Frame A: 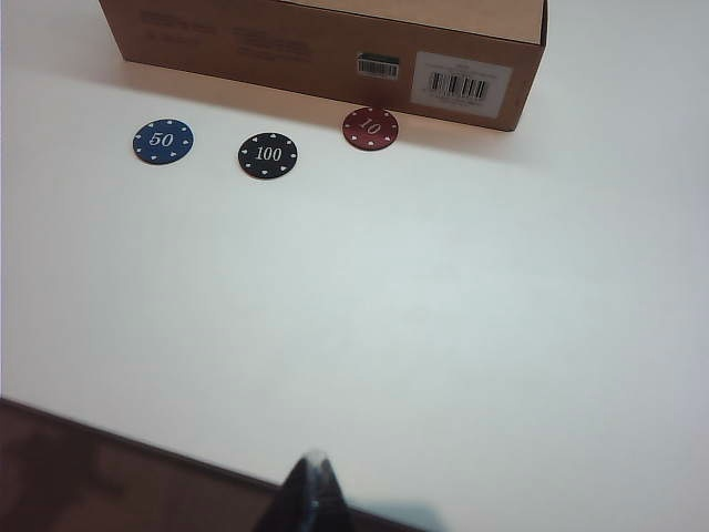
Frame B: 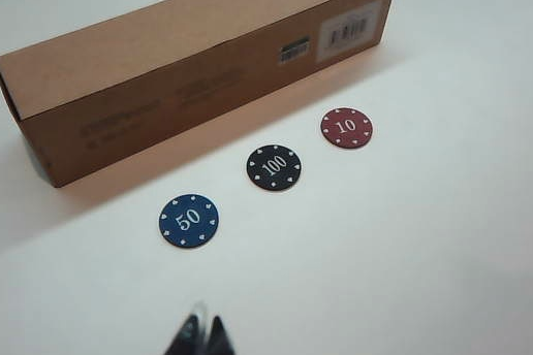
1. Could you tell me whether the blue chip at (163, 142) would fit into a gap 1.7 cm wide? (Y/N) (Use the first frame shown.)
N
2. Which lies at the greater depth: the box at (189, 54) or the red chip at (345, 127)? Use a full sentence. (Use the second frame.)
Of the two, the box at (189, 54) and the red chip at (345, 127), the farther is the red chip.
